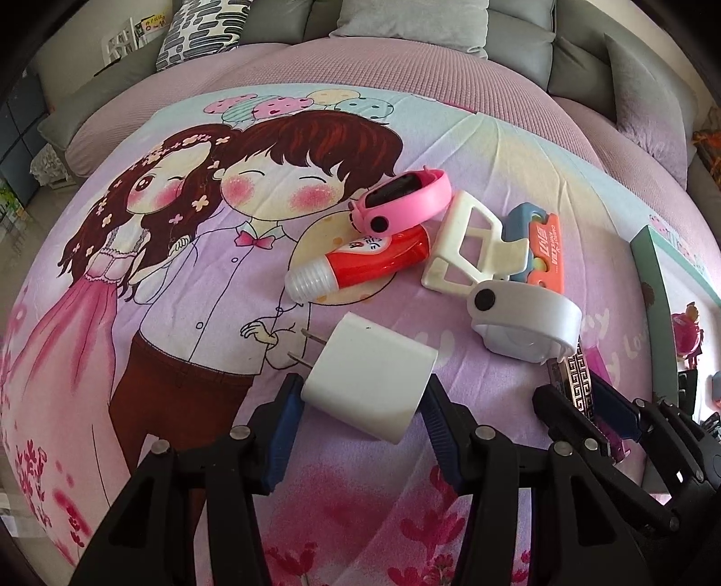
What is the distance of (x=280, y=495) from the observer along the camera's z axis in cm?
9.7

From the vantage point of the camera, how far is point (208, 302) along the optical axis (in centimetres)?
13.5

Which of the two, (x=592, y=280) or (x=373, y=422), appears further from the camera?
(x=592, y=280)

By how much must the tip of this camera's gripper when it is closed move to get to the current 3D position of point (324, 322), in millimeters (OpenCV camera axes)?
(-17, -29, 3)

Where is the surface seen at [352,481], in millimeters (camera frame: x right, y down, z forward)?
(-3, 73, 102)

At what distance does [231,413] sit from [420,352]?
0.288 feet

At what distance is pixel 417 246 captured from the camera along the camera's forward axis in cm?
13.3

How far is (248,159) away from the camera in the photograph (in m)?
0.18

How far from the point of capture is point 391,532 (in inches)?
3.59

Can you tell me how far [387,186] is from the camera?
151 mm

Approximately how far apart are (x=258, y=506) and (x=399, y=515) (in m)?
0.06

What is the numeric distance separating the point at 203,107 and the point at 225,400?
0.34 metres

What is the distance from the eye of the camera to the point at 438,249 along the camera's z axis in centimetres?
11.9

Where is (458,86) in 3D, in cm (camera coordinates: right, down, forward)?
(14.8, -33.4, 29.2)

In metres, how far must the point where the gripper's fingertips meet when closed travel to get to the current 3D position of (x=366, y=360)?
0.03

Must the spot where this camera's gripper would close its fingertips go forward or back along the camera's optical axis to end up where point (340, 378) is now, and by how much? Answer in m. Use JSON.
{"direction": "back", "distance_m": 0.033}

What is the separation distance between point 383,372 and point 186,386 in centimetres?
9.7

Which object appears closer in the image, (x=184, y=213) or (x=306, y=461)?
(x=306, y=461)

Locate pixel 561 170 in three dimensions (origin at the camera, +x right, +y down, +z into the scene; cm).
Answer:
(20.7, -14.4, 20.0)

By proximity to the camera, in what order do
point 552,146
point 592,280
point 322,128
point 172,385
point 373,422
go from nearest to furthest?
point 373,422 < point 172,385 < point 592,280 < point 322,128 < point 552,146

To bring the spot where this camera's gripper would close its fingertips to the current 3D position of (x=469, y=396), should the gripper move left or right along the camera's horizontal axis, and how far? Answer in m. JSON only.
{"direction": "right", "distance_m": 0.052}

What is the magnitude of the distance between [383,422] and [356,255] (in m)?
0.08

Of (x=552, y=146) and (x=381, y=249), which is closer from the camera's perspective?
(x=381, y=249)

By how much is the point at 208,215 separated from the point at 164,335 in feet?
0.28

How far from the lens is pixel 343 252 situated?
5.14 inches

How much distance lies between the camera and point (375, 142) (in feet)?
0.62

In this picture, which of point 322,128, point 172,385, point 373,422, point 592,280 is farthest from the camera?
point 322,128
